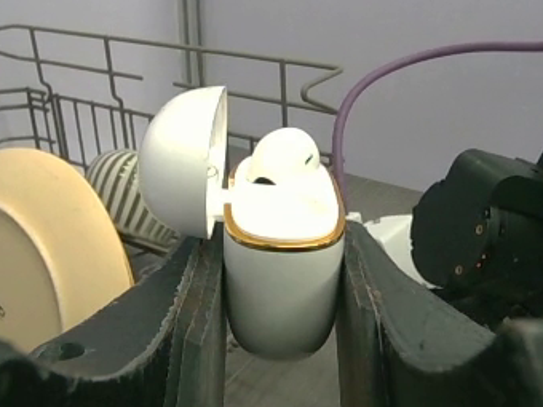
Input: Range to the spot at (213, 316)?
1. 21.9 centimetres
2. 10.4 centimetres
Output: 2
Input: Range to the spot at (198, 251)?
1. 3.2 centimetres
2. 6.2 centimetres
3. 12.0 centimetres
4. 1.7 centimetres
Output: 3
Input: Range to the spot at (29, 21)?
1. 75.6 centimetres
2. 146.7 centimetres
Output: 1
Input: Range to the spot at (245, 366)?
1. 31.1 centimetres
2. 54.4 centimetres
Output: 2
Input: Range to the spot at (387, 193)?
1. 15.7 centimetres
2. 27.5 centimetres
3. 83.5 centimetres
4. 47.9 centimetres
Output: 3
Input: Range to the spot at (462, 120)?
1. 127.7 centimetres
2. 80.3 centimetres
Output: 2
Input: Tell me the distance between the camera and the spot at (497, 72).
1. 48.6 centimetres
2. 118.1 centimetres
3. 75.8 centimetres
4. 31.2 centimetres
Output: 3
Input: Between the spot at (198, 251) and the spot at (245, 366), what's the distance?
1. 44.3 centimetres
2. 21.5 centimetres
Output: 1
